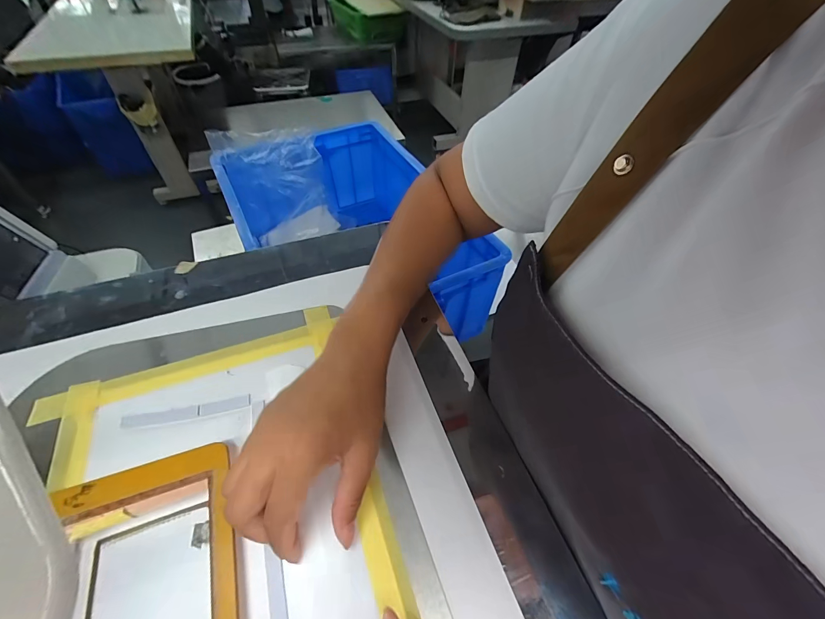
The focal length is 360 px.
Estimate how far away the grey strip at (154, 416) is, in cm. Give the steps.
Edges: (120, 424), (199, 411)
Physical span ≈ 6.8 cm
Span in pixels = √((199 − 120)² + (424 − 411)²) = 80 px
Depth = focal length × physical span / span in pixels = 360 × 6.8 / 80 = 30.6 cm
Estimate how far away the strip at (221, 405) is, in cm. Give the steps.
Edges: (198, 411), (250, 400)
Physical span ≈ 4.6 cm
Span in pixels = √((250 − 198)² + (411 − 400)²) = 53 px
Depth = focal length × physical span / span in pixels = 360 × 4.6 / 53 = 31.2 cm
